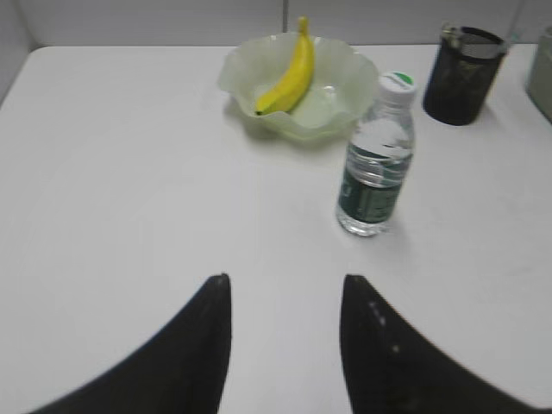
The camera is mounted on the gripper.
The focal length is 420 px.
Question: Say the depth of the spot at pixel <184, 249>.
a. 16.6 in
b. 42.4 in
c. 26.6 in
Answer: a.

Question: Depth of the spot at pixel <329, 311> from the viewer?
a. 30.5 in
b. 15.2 in
Answer: b.

Question: camera to the spot at pixel <78, 262> distance pls
a. 16.0 in
b. 7.6 in
Answer: a.

